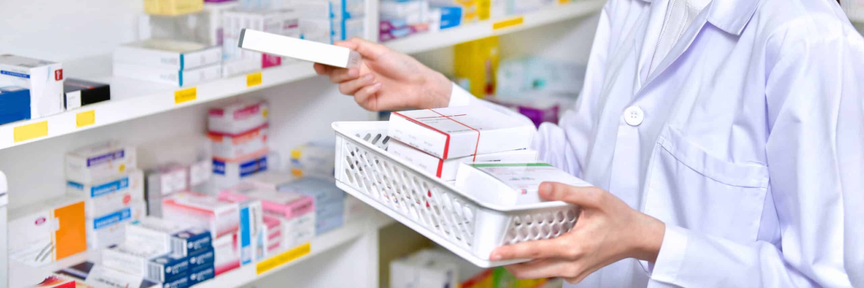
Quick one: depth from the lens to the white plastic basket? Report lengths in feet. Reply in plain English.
The white plastic basket sits 3.4 feet from the camera.

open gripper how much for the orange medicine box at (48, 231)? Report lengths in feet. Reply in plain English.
To grasp the orange medicine box at (48, 231), the gripper must open about 0.3 feet.

